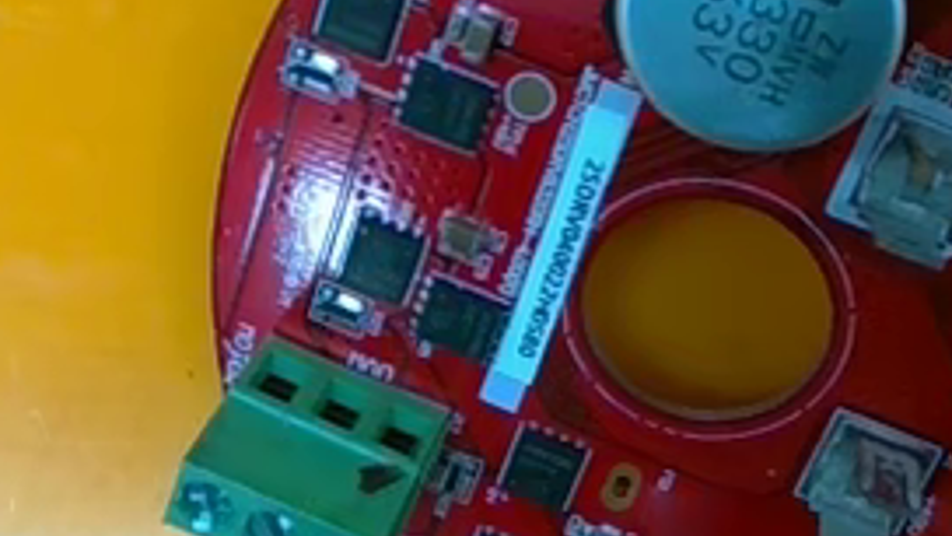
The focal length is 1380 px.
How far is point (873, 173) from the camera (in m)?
0.101
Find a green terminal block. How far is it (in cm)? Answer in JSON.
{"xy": [320, 474], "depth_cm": 9.9}
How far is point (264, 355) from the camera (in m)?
0.104
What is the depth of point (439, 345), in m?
0.105
